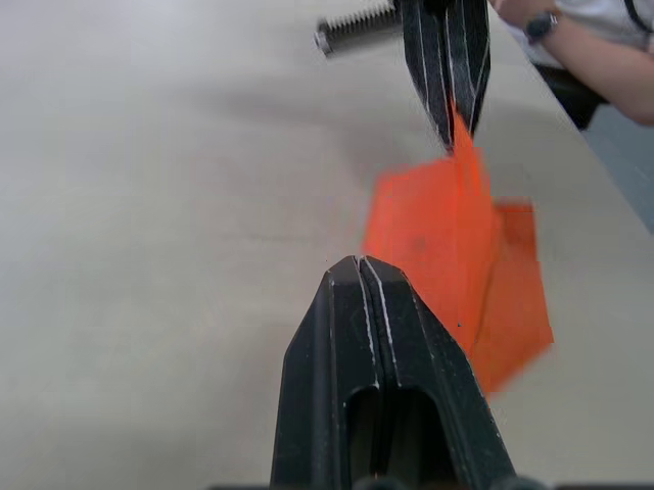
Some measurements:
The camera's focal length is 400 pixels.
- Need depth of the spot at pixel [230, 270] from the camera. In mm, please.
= 158
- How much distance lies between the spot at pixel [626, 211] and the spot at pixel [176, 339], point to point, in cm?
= 22.5
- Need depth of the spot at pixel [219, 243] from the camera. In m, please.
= 0.167
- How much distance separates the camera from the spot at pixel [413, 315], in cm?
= 6.8
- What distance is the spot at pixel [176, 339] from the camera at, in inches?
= 5.4
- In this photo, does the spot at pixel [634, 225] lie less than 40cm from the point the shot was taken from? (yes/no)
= yes
